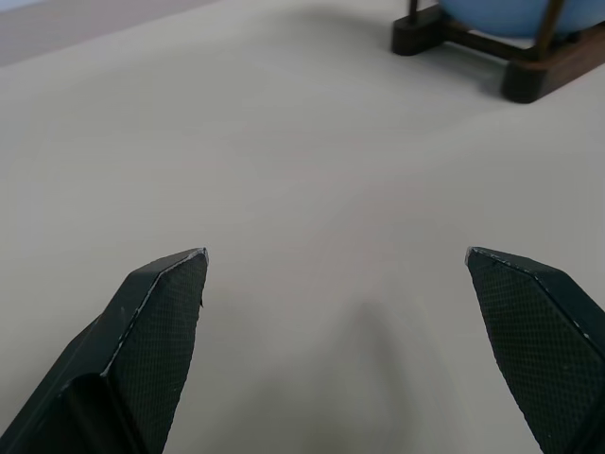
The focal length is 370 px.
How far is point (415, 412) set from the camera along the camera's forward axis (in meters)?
0.10

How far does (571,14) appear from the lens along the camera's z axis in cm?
20.2

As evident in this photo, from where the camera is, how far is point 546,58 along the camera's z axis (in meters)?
0.22

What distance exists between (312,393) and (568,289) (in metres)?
0.07

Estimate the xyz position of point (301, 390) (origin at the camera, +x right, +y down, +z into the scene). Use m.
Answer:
(0.000, 0.047, 0.109)

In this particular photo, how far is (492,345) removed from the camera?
89mm

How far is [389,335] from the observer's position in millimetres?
121

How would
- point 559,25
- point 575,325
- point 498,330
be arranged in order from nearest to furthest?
point 575,325 < point 498,330 < point 559,25

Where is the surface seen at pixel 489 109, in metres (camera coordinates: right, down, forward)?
(0.110, -0.070, 0.219)

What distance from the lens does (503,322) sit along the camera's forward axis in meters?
0.09

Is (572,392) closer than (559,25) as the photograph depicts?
Yes

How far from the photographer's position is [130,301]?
67mm

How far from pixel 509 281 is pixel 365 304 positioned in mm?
55

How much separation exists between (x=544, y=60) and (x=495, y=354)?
20.3 cm

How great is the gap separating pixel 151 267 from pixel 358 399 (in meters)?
0.07

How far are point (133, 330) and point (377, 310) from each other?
8.4 cm

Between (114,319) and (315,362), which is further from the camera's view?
(315,362)

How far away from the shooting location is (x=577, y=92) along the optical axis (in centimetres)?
22.5

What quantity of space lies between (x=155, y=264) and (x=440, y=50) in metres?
0.28

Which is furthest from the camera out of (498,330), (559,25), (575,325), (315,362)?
(559,25)

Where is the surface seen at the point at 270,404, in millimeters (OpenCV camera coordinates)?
(-9, 49, 103)

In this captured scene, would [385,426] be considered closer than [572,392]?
No

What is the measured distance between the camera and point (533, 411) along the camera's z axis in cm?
7.3
